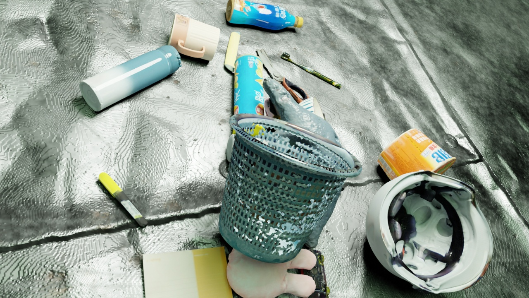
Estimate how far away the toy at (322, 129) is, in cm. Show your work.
Opposite edges: (270, 77), (314, 248)
Physical span across the line of sight ≈ 35.5 cm
Span in the image = √((314 - 270)² + (248 - 77)²) = 177 px
Focal length ≈ 380 px
Distance = focal length × physical span / span in the image = 380 × 35.5 / 177 = 76.2 cm
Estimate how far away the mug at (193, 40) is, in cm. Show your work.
Opposite edges: (171, 30), (217, 46)
Physical span across the line of sight ≈ 11.2 cm
Span in the image = √((217 - 171)² + (46 - 30)²) = 49 px
Distance = focal length × physical span / span in the image = 380 × 11.2 / 49 = 86.9 cm
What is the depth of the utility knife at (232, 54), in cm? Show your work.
Opposite edges: (235, 31), (229, 70)
Physical span across the line of sight ≈ 10.0 cm
Span in the image = √((235 - 229)² + (70 - 31)²) = 39 px
Distance = focal length × physical span / span in the image = 380 × 10.0 / 39 = 97.4 cm
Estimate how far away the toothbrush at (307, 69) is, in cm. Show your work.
Opposite edges: (282, 54), (341, 86)
Physical span across the line of sight ≈ 18.3 cm
Span in the image = √((341 - 282)² + (86 - 54)²) = 67 px
Distance = focal length × physical span / span in the image = 380 × 18.3 / 67 = 103.8 cm
